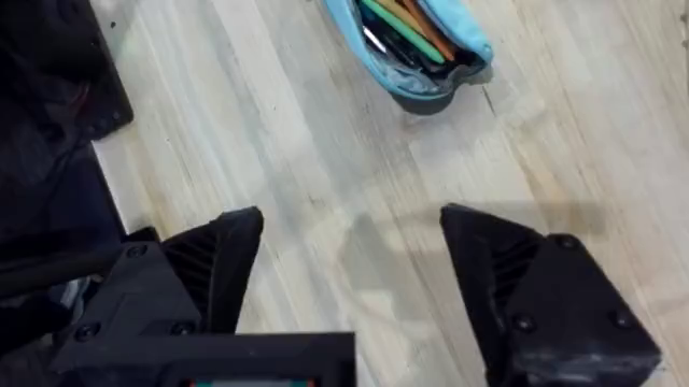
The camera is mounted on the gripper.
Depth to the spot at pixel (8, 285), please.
Maybe 31.0 cm.
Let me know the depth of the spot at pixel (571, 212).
37.6 cm, roughly.
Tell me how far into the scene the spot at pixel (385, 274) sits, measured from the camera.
The spot at pixel (385, 274) sits about 41.7 cm away.
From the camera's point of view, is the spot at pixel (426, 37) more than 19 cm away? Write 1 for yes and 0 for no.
1
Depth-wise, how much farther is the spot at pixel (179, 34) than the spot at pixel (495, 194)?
Approximately 7.4 cm.
